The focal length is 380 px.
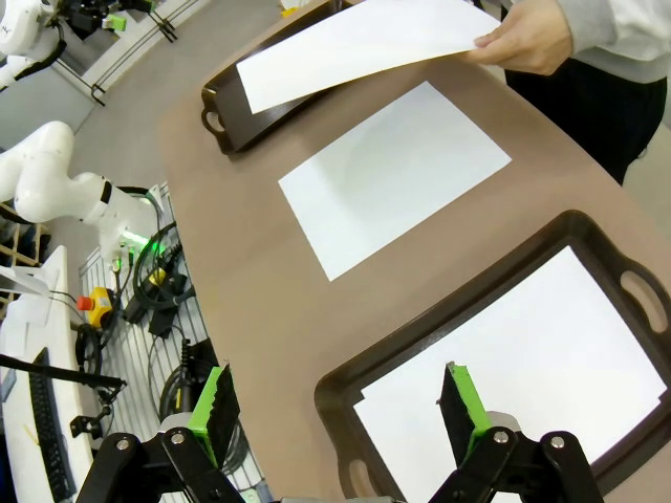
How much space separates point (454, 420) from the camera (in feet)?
0.368

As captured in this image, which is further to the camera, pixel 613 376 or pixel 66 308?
pixel 66 308

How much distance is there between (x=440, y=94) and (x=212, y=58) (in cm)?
280.4

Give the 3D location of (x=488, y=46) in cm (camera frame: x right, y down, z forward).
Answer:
(15.2, -22.0, 31.9)

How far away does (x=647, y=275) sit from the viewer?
31.6 centimetres

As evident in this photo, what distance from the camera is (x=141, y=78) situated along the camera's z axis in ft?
10.371

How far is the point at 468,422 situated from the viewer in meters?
0.099

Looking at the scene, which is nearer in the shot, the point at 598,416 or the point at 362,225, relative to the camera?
the point at 598,416

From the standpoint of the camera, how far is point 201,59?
2.722 m

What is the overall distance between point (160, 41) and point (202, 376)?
13.705 feet

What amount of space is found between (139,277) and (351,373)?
0.650 m

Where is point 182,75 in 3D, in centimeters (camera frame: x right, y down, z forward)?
(-131.3, -158.1, 273.2)

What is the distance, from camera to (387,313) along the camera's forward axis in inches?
18.01

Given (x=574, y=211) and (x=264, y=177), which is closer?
(x=574, y=211)

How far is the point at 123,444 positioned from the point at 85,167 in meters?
3.823

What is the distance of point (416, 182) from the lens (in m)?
0.505

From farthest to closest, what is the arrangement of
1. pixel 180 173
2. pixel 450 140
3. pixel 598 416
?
pixel 180 173
pixel 450 140
pixel 598 416

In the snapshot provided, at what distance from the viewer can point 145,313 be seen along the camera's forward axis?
0.821m

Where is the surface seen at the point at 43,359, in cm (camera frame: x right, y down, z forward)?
(-88.4, 29.0, 85.9)

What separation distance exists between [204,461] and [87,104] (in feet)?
15.812

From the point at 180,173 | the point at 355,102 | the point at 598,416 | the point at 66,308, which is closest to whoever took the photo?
the point at 598,416

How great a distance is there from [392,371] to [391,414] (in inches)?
1.99

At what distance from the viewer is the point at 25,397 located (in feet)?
2.810
